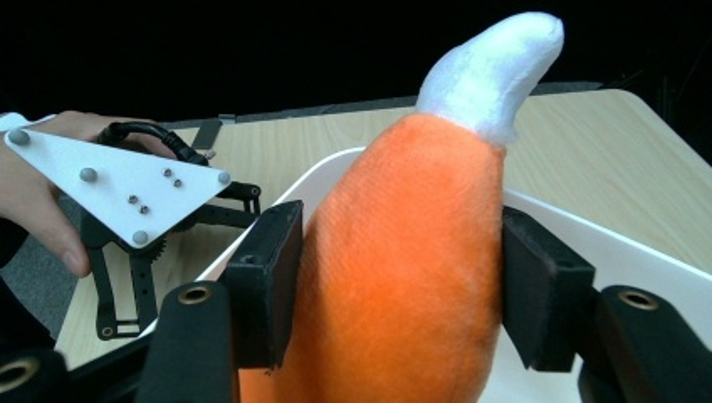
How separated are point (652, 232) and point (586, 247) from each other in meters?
0.224

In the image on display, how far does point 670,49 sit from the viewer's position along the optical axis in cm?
101.0

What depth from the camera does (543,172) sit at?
360 millimetres

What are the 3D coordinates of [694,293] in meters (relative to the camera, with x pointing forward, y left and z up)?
(0.144, -0.134, -0.036)

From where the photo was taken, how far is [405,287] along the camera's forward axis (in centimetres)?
7.6

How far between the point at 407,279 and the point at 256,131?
357mm

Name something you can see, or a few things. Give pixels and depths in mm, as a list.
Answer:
- orange plush drumstick (403,252): 78 mm

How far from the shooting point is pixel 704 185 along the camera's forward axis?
1.148 ft

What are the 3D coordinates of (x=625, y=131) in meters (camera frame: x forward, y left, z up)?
(0.396, -0.295, 0.076)

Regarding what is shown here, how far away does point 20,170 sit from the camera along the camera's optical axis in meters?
0.220

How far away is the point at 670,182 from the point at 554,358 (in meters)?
0.389

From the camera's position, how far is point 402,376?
0.244 feet

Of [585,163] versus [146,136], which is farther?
[585,163]

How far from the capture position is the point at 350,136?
393mm

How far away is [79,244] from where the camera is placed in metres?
0.210

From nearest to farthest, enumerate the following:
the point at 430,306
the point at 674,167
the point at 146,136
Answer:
the point at 430,306 → the point at 146,136 → the point at 674,167

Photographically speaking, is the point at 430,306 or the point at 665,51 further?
the point at 665,51

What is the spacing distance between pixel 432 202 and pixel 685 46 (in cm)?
136.5
